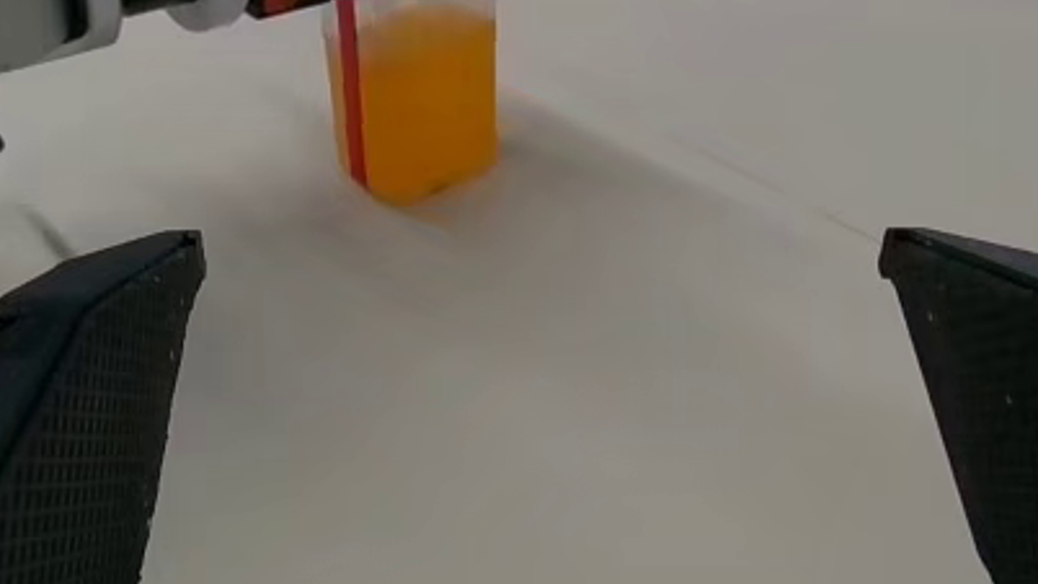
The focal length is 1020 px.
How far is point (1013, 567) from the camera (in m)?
0.081
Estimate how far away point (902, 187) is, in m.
0.375
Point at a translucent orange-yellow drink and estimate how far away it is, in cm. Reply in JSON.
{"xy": [411, 73], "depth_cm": 37.0}
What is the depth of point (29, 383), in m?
0.068
